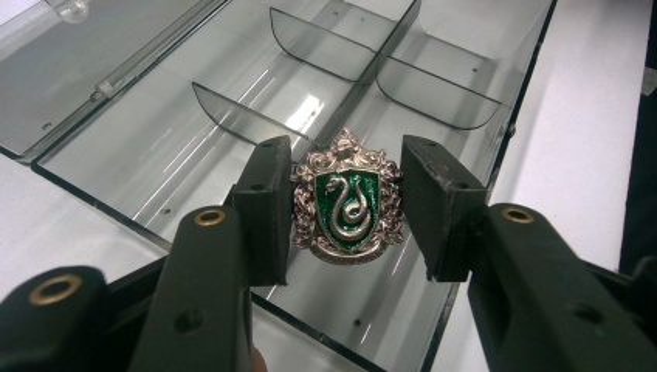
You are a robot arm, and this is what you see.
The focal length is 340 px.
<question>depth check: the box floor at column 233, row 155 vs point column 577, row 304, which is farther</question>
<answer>The box floor at column 233, row 155</answer>
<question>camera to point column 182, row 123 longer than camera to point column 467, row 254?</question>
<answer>Yes</answer>
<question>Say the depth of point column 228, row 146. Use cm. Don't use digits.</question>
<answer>Fifteen centimetres</answer>
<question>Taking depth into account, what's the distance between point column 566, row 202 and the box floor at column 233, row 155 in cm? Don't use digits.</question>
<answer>Fifteen centimetres</answer>
